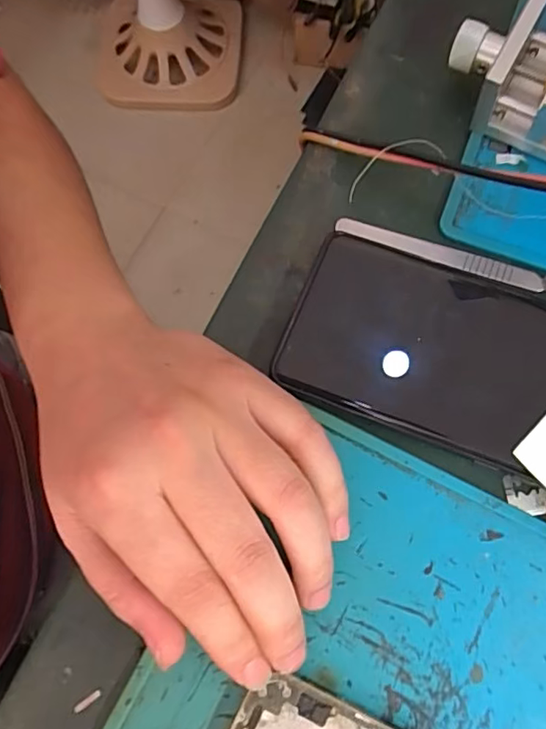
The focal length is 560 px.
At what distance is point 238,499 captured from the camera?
185 millimetres

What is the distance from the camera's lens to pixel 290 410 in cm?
20.3

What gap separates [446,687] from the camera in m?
0.198

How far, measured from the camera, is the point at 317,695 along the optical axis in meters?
0.197

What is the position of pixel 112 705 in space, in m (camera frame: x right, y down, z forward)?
(-0.056, 0.129, 0.213)

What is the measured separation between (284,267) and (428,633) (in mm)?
166

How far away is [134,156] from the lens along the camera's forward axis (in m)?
1.195

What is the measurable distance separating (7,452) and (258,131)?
2.923 feet

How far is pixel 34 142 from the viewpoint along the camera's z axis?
32.2cm

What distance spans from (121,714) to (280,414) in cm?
12.6

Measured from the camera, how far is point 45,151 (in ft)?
1.058

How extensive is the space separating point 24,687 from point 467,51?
325 mm

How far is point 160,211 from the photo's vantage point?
1145 millimetres

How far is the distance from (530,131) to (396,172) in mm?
63

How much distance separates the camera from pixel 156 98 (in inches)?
48.57

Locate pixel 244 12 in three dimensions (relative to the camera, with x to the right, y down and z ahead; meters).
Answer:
(-0.041, -0.757, 1.266)

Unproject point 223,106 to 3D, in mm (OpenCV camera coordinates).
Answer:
(-83, -533, 1222)

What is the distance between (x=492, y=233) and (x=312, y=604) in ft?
0.585
